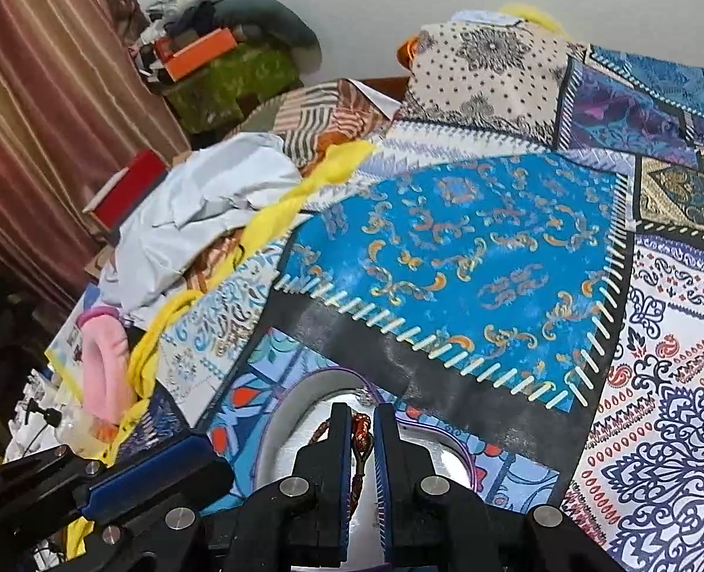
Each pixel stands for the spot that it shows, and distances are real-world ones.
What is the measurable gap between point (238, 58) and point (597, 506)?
1576mm

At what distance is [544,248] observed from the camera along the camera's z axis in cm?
20.6

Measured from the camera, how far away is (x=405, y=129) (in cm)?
46.6

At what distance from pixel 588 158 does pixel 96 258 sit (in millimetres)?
1340

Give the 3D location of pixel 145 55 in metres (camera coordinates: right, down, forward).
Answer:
(-0.900, -1.050, 1.178)

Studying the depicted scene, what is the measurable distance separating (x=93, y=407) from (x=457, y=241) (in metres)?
0.620

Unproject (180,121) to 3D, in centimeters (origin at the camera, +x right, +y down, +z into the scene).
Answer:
(-78.9, -78.8, 144.0)

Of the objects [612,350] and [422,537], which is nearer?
[422,537]

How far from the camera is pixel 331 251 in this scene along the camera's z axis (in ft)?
0.790

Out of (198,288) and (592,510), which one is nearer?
(592,510)

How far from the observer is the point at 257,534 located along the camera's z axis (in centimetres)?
5.7

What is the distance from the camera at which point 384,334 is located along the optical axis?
7.98 inches

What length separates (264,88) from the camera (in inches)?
52.61

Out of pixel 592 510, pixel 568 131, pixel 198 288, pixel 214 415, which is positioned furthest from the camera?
pixel 198 288

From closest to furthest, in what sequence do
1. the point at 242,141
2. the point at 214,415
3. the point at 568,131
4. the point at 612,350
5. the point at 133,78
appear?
the point at 612,350 → the point at 214,415 → the point at 568,131 → the point at 242,141 → the point at 133,78

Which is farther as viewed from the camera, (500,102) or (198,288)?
(198,288)

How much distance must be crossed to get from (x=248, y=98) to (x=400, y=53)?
66.9 centimetres

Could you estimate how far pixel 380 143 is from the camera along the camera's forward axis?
0.473m

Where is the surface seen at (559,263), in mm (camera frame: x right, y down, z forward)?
(125, -17, 196)

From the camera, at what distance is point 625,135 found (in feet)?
1.168

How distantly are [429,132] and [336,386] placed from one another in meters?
0.390

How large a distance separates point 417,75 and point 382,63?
107.6 cm

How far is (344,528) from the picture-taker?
2.49 inches
